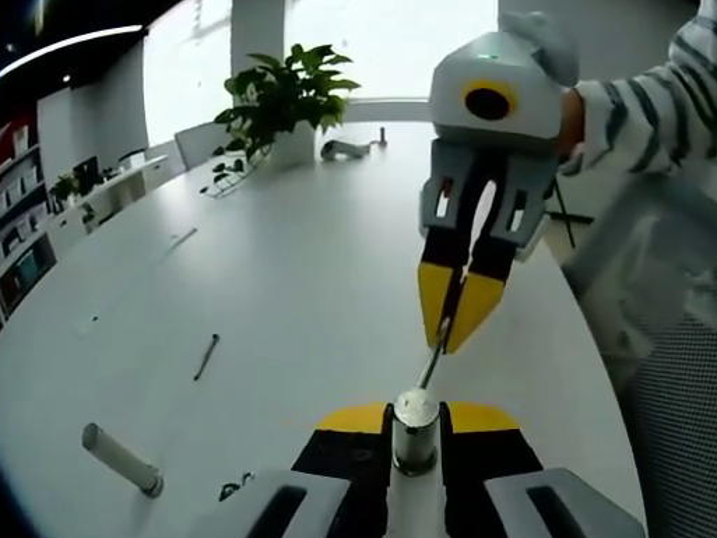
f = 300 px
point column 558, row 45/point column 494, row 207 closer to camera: Point column 558, row 45.
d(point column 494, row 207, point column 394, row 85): 2.419 m.
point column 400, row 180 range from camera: 0.589 m.
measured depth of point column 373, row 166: 0.709 m.
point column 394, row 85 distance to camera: 2.080 m.
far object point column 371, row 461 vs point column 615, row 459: Point column 615, row 459.
